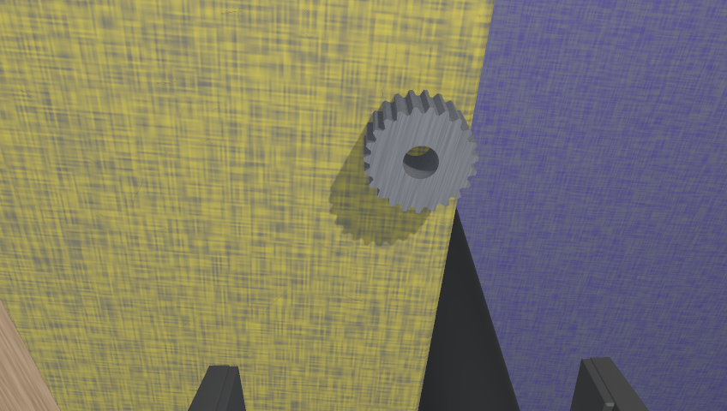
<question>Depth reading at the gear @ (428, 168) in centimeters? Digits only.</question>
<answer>20.9</answer>
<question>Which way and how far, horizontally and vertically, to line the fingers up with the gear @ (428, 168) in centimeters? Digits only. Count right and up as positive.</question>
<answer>(1.5, 2.1)</answer>
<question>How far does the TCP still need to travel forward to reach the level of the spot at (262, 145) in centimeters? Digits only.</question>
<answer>11.3</answer>
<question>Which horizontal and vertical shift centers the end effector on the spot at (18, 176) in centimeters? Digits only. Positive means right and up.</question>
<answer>(-16.3, 0.9)</answer>
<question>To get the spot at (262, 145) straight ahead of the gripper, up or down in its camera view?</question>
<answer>up</answer>
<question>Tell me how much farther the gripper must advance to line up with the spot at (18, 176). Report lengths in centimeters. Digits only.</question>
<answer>11.5</answer>
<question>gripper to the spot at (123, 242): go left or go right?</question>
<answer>left</answer>
